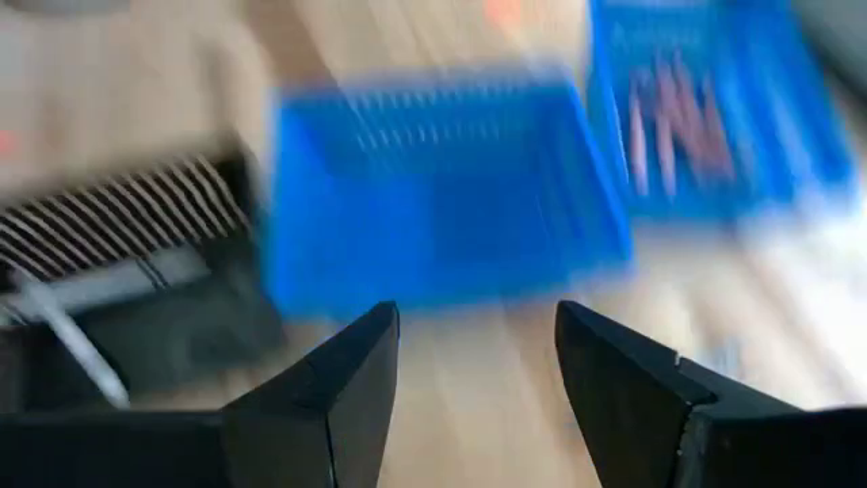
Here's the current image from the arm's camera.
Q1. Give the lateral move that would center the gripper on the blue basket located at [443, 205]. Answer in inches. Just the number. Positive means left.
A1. 0.4

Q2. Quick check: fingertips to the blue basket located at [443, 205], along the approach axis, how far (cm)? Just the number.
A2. 14.8

